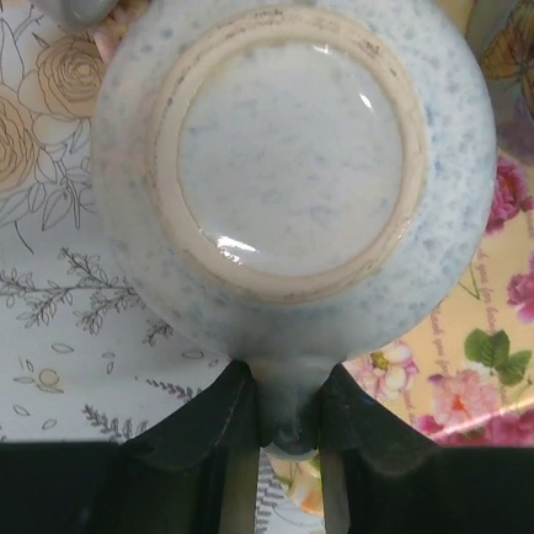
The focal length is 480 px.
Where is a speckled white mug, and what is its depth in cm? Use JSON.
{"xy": [294, 154], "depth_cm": 8.9}
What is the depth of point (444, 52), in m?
0.093
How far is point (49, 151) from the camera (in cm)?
17.2
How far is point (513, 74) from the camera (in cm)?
15.2
